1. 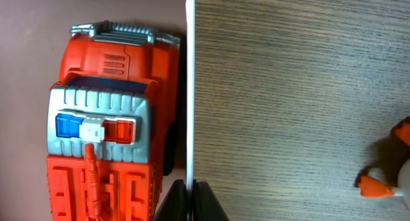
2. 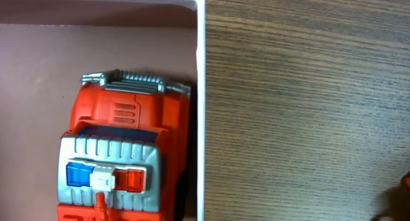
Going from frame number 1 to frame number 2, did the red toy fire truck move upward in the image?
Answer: no
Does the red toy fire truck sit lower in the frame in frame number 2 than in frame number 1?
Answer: yes
